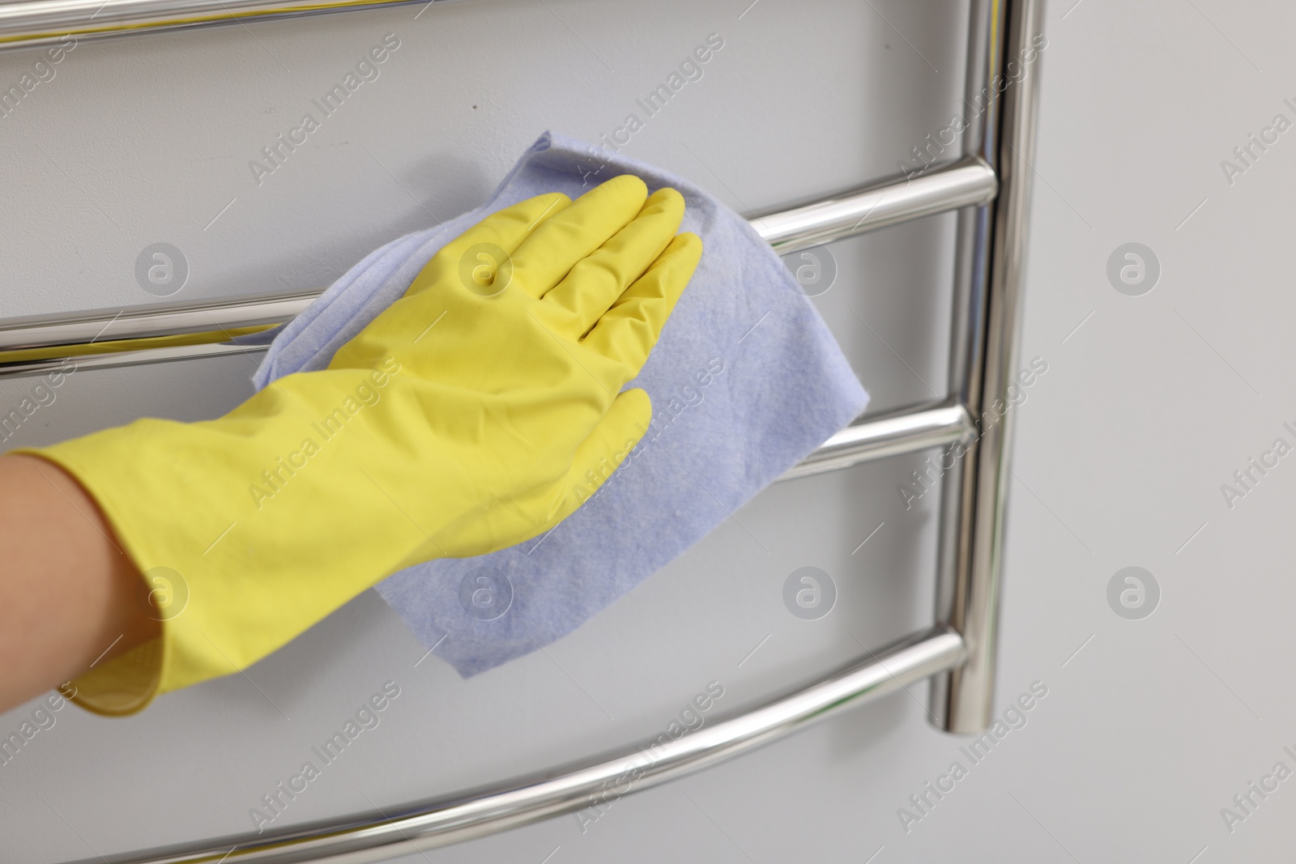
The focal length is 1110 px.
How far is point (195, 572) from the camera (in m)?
0.329
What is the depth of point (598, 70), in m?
0.507
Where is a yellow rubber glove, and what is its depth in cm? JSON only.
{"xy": [393, 440], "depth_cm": 36.7}
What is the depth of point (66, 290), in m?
0.464
